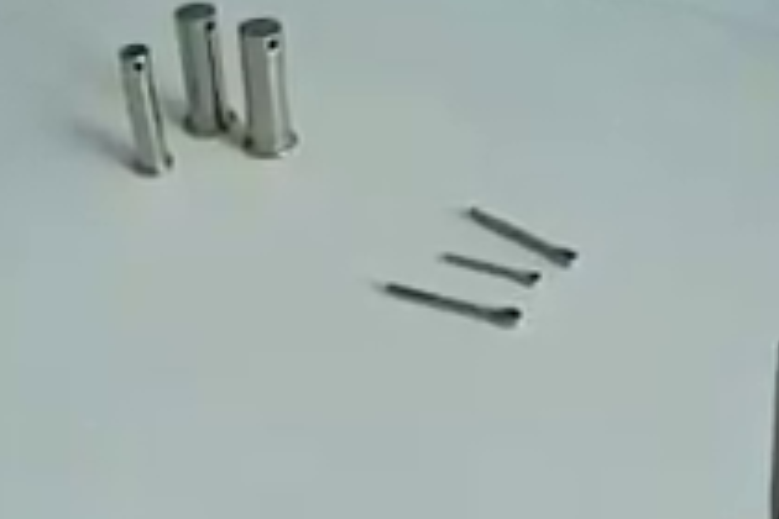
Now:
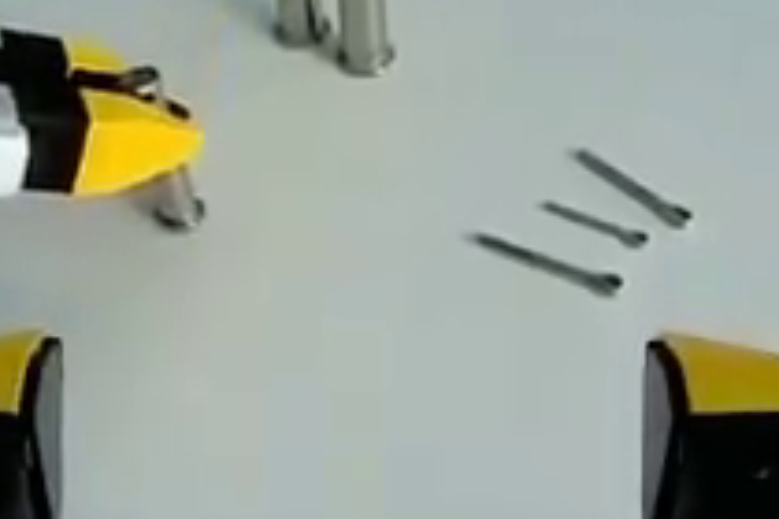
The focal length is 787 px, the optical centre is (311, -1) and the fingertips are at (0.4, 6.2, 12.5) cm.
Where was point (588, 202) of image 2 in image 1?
[482, 251]
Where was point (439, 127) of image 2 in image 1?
[341, 199]
